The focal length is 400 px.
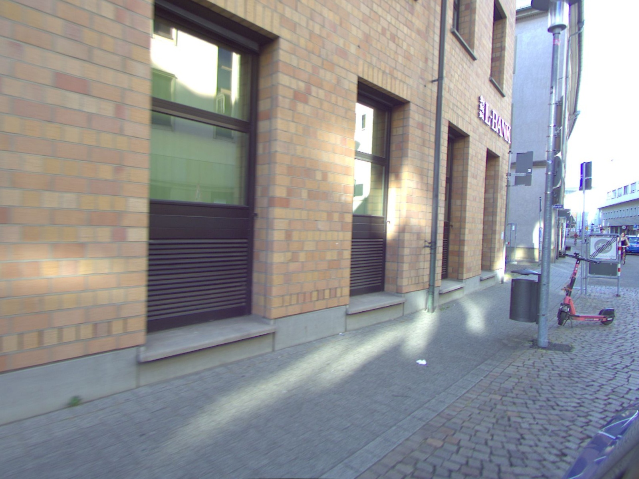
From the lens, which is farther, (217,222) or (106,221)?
(217,222)

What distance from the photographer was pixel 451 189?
30.5ft

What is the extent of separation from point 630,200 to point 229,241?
7647 centimetres

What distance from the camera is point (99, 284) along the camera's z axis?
3118mm

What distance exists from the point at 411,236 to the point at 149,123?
4.59 meters

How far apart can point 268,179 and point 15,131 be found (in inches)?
99.1

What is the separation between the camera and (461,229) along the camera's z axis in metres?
9.26

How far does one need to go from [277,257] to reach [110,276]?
1899 mm

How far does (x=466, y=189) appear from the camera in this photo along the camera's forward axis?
361 inches

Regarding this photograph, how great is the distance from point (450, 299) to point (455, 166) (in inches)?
118

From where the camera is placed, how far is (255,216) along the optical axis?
470cm

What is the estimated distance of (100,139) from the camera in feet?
10.0

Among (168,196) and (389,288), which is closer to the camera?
(168,196)

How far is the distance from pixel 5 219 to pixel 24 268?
13.8 inches

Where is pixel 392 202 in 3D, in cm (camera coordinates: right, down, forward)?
(126, -61, 698)

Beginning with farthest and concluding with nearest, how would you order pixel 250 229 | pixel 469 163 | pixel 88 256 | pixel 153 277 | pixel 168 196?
pixel 469 163 → pixel 250 229 → pixel 168 196 → pixel 153 277 → pixel 88 256

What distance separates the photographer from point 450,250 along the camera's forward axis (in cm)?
936

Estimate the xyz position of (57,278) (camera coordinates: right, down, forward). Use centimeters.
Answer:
(-199, 29, 288)

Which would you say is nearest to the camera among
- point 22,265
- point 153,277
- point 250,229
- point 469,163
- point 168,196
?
point 22,265

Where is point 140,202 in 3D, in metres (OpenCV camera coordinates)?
(-1.56, -0.31, 3.35)

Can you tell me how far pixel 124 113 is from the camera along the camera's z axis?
3.21 m

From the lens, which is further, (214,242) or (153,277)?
(214,242)

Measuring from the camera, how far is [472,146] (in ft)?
30.1
